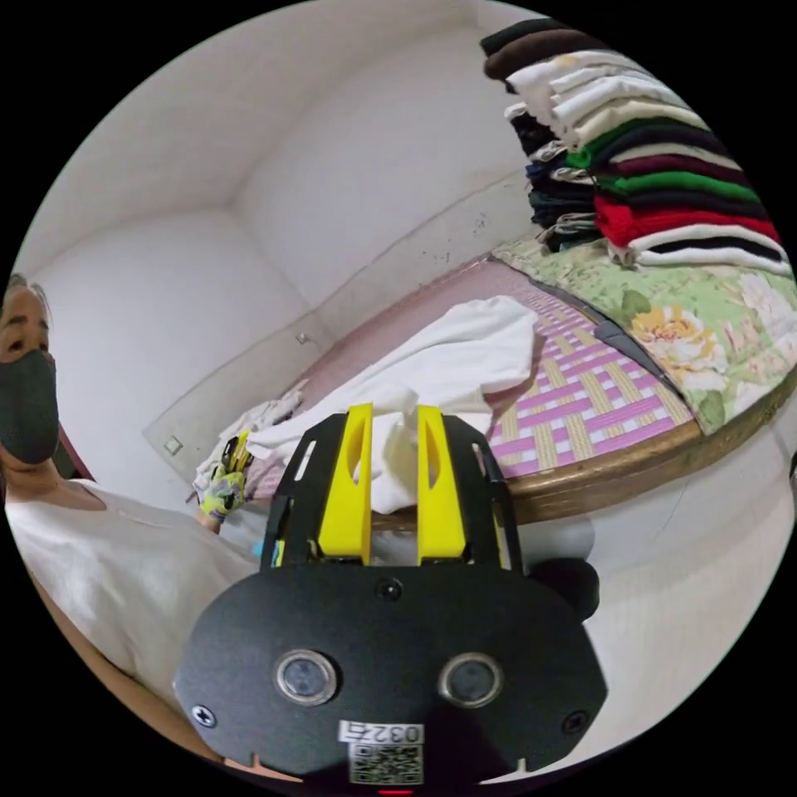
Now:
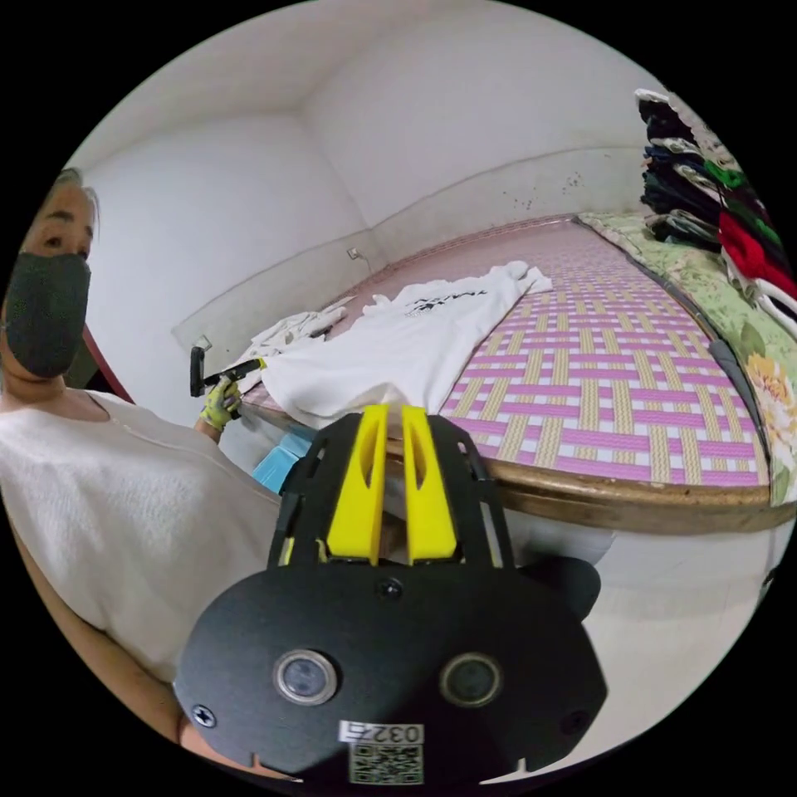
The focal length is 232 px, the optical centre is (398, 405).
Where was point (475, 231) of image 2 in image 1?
[406, 294]
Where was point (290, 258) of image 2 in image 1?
[245, 351]
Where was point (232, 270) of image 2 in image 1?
[191, 369]
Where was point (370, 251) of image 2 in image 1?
[317, 333]
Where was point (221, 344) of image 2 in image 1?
[191, 443]
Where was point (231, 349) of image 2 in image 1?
[201, 448]
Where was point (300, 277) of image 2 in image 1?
[257, 368]
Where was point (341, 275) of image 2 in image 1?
[294, 360]
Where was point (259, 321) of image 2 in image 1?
[224, 416]
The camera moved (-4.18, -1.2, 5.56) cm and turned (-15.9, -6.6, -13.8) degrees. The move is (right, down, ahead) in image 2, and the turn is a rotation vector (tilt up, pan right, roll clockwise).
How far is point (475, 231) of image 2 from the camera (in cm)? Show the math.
In image 1: (406, 294)
Lens distortion: too large to triangulate
Depth: about 141.3 cm
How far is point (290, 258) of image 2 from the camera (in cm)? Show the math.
In image 1: (245, 351)
Lens distortion: too large to triangulate
Depth: about 139.0 cm
